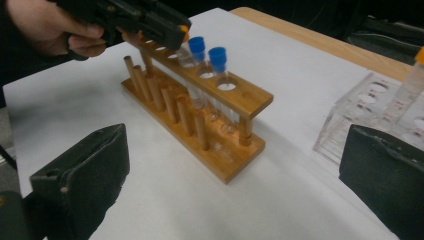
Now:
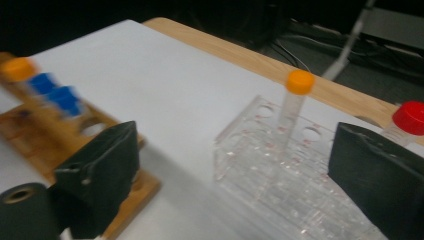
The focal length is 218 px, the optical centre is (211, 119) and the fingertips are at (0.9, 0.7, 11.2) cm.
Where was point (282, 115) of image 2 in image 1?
[403, 90]
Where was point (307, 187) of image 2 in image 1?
out of view
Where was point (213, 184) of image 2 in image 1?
[311, 152]
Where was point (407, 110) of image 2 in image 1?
out of view
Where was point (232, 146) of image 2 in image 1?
[346, 114]
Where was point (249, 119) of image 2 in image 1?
[363, 92]
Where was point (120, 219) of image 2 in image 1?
[236, 165]
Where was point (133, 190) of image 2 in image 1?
[245, 145]
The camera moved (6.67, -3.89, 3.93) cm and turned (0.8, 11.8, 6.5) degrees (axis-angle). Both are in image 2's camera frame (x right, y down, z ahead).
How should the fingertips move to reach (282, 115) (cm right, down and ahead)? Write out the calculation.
In image 1: (403, 90)
Lens distortion: small
With the camera's turn undone = (403, 90) rotated by (-0.8, -11.8, -6.5) degrees = (331, 81)
Shift in x = 331 - 282 = 49 px
Pixels from centre = 331 - 211 = 120 px
Depth = (focal length * move right - pixels from centre * move ahead) / shift = (218 * 6.67 - 120 * 3.93) / 49 = (1454.06 - 471.6) / 49 = 982.46 / 49 = 20.1 cm
Right of the camera = (x - centre x) * depth / focal length = (282 - 211) * 20.1 / 218 = 6.5 cm
Down from the camera = (y - centre y) * depth / focal length = (115 - 119) * 20.1 / 218 = -0.4 cm
Offset = (right, down, depth) - fingertips = (6.5, -0.4, 20.1) - (0.9, 0.7, 11.2) = (5.6, -1.1, 8.9) cm
If I closed now, would that point be between the fingertips? no
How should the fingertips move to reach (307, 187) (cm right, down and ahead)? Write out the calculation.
In image 1: out of view, so can't triangulate
Estimated depth ~ 16.3 cm
Right of the camera = (x - centre x) * depth / focal length = (307 - 211) * 16.3 / 218 = 7.2 cm
Down from the camera = (y - centre y) * depth / focal length = (187 - 119) * 16.3 / 218 = 5.1 cm
Offset = (right, down, depth) - fingertips = (7.2, 5.1, 16.3) - (0.9, 0.7, 11.2) = (6.3, 4.4, 5.1) cm
If I closed now, would that point be between the fingertips? no
